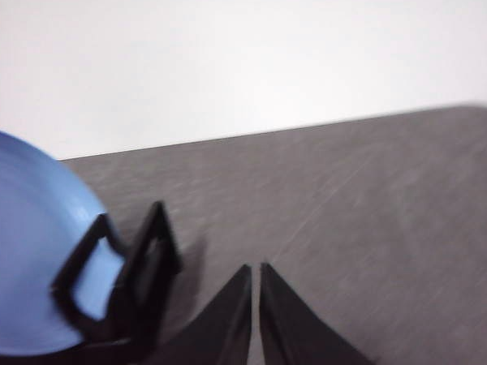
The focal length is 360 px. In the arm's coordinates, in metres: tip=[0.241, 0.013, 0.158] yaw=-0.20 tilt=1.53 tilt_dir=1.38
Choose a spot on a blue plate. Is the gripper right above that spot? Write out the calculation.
Blue plate: pixel (42, 208)
Going straight down, the gripper lands: below the picture
Gap right in the picture ~ -0.210 m
Gap up in the picture ~ 0.207 m
Picture right, in the arm's axes = (cos(yaw), sin(yaw)) = (cos(-0.20), sin(-0.20)) = (0.980, -0.199)
Picture up, in the arm's axes = (-sin(yaw), cos(yaw)) = (0.199, 0.980)
Move = gap right * picture right + gap up * picture up = -0.210 * (0.980, -0.199) + 0.207 * (0.199, 0.980) = (-0.165, 0.245) m
New position = tip + move = (0.241, 0.013) + (-0.165, 0.245) = (0.076, 0.258) m
Length of the move = sqrt((-0.165)**2 + 0.245**2) = 0.295 m
Lined up (within 0.02 m)? 0.295 >= 0.02, so no
